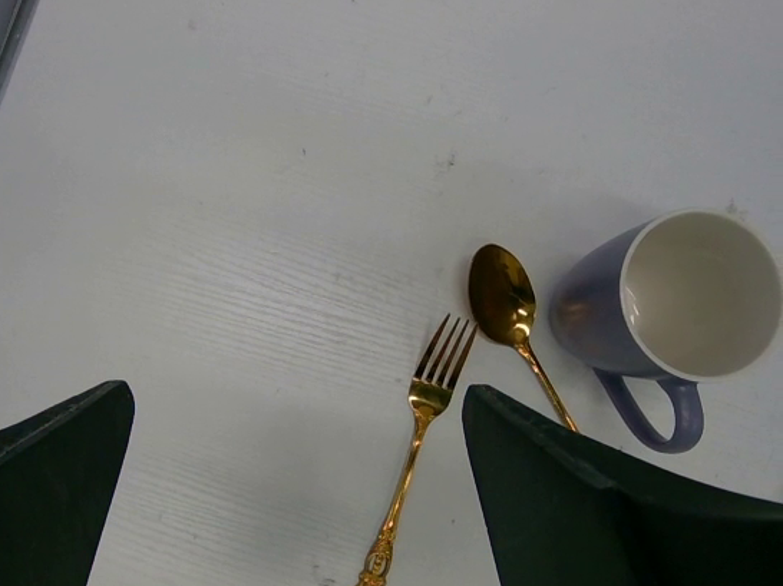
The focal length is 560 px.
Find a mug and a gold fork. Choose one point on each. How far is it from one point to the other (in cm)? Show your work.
Mug: pixel (673, 305), depth ≈ 31.9 cm
Gold fork: pixel (430, 391), depth ≈ 34.7 cm
Offset across the image ≈ 14.4 cm
Depth offset = 34.7 - 31.9 = 2.8 cm
Total distance = √(offset across the image² + depth offset²) = √(14.4² + 2.8²) = 14.7 cm
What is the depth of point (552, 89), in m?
0.369
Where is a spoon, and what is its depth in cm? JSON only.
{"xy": [501, 293], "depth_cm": 33.0}
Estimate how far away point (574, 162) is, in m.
0.366
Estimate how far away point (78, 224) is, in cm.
35.2
